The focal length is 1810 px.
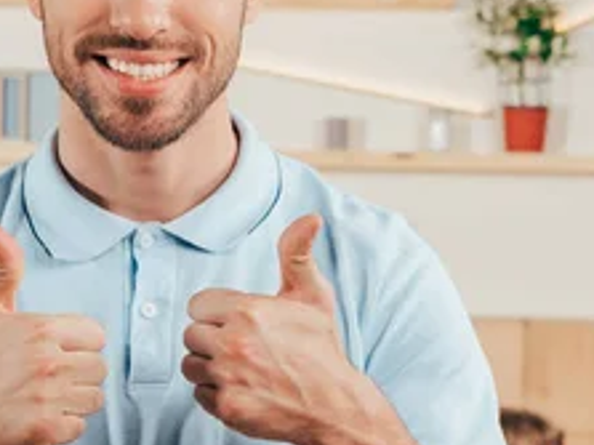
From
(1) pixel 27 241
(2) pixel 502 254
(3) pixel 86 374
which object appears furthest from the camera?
(2) pixel 502 254

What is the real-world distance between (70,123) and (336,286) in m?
0.25

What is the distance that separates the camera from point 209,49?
1.31 metres

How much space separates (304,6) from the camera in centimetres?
452

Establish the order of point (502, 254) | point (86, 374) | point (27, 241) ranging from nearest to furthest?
point (86, 374) → point (27, 241) → point (502, 254)

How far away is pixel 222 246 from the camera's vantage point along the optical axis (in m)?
1.38

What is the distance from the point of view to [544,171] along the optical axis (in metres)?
4.54

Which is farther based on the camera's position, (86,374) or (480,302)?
(480,302)

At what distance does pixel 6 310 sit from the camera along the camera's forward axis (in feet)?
3.97

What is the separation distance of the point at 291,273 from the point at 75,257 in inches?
7.9

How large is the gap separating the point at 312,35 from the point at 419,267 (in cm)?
323

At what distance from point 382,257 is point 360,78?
3215 millimetres

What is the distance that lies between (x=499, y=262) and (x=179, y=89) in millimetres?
3325

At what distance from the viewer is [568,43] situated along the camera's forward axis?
453cm

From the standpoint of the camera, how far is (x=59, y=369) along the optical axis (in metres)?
1.16

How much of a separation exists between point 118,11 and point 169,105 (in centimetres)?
8

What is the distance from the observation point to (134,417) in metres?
1.32

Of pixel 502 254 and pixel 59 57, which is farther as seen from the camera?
pixel 502 254

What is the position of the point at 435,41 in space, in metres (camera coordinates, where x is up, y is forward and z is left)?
(0.46, 4.57, -0.35)

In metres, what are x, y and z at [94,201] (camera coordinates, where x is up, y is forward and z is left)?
(0.02, 1.41, 0.16)

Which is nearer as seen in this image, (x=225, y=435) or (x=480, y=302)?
(x=225, y=435)

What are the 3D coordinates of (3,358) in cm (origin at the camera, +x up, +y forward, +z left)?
(-9, 117, 19)

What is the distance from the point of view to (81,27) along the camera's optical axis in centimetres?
129
